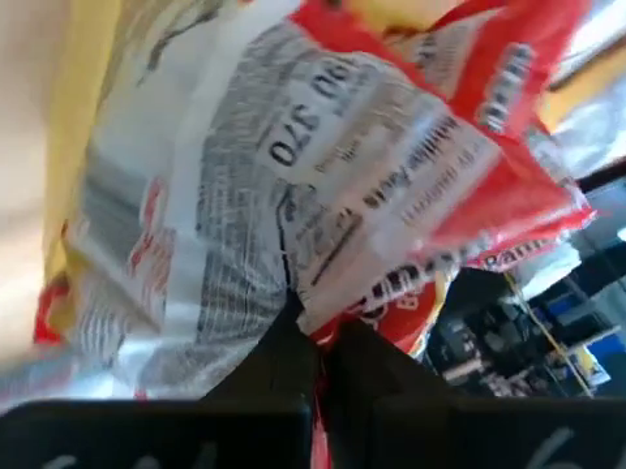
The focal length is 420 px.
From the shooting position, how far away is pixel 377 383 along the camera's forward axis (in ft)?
0.21

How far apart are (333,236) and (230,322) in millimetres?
35

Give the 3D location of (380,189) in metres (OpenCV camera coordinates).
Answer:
(0.014, -0.009, 0.090)

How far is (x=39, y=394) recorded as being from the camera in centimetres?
28.5

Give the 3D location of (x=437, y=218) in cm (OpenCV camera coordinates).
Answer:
(2.5, -0.3, 8.8)

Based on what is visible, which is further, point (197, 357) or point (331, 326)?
point (197, 357)

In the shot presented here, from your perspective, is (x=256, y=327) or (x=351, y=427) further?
(x=256, y=327)

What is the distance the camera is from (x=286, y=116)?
0.10 meters

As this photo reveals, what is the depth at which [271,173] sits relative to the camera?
9.7 centimetres

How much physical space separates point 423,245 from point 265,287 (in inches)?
1.45

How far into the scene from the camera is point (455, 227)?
0.09m

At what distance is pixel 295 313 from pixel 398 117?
1.89 inches

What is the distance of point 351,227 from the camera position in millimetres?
89

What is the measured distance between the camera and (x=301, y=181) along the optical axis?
9.4 cm

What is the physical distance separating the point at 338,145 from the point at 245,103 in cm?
2.6

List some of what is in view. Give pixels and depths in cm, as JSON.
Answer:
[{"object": "held packet", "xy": [317, 170], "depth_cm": 9.4}]

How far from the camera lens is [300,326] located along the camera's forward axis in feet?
0.28
